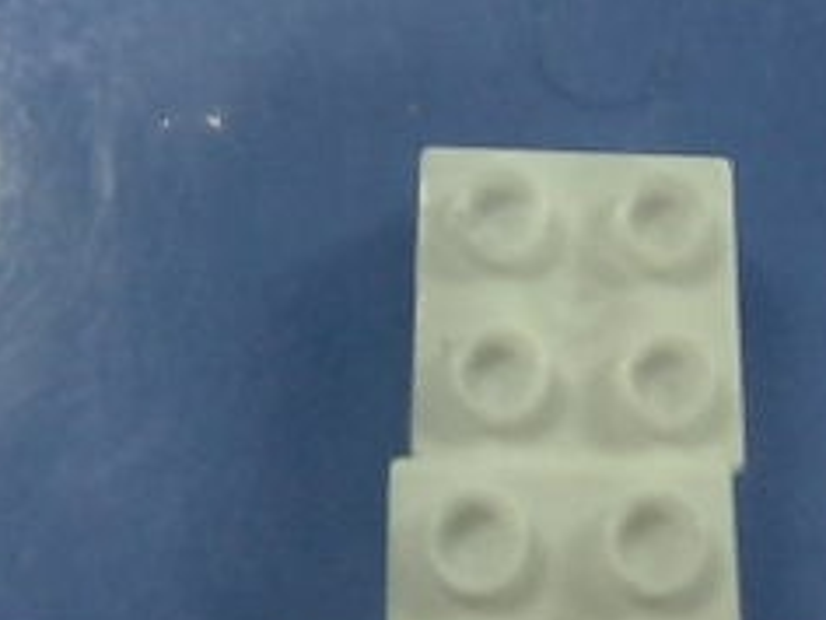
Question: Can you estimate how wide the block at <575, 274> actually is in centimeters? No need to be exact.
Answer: about 3 cm

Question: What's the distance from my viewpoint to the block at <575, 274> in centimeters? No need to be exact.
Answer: about 16 cm

